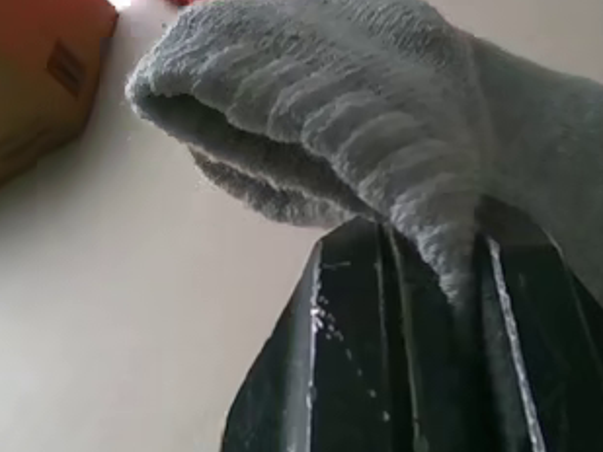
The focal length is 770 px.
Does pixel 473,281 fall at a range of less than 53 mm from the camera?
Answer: no
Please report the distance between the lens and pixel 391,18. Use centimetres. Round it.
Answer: about 9 cm
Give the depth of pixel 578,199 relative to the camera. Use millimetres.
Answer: about 103 mm
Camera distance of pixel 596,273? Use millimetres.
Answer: about 97 mm
